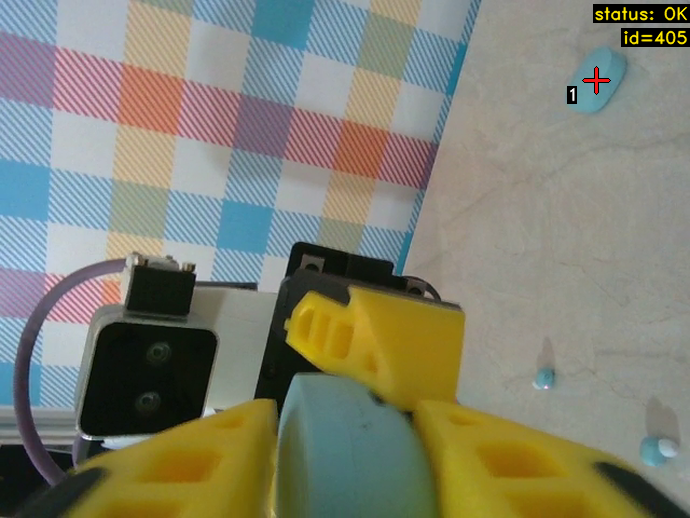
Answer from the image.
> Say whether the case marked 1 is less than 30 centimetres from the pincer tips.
no
